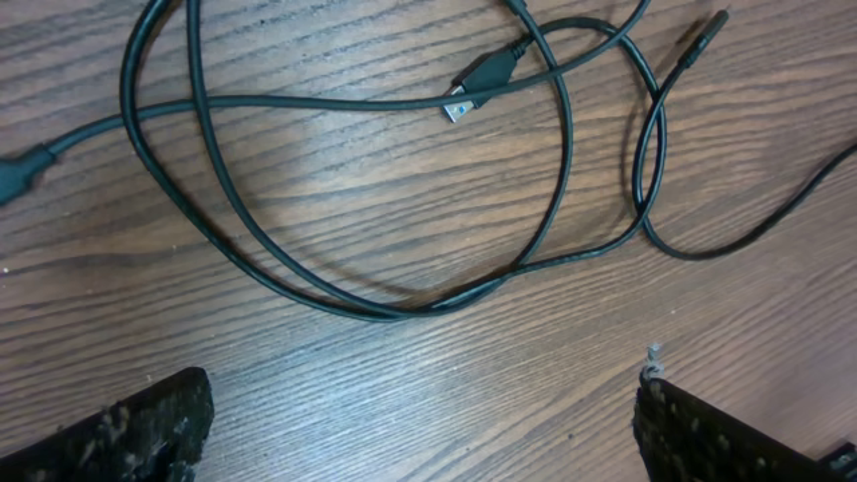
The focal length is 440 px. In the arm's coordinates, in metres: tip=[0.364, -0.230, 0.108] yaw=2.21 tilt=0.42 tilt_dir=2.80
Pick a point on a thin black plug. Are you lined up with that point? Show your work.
Thin black plug: pixel (22, 168)
Where the gripper would land: (340, 261)
Gap right in the image ≈ -0.110 m
Gap up in the image ≈ 0.045 m
Image right, in the arm's axes = (cos(yaw), sin(yaw)) = (cos(2.21), sin(2.21)) = (-0.597, 0.803)
Image up, in the arm's axes = (-sin(yaw), cos(yaw)) = (-0.803, -0.597)
Move = gap right × image right + gap up × image up = -0.110 × (-0.597, 0.803) + 0.045 × (-0.803, -0.597) = (0.030, -0.115) m
New position = tip + move = (0.364, -0.230) + (0.030, -0.115) = (0.394, -0.345) m
Distance to move = √(0.030² + (-0.115)²) = 0.119 m
Lined up (within 0.02 m)? 0.119 ≥ 0.02, so no
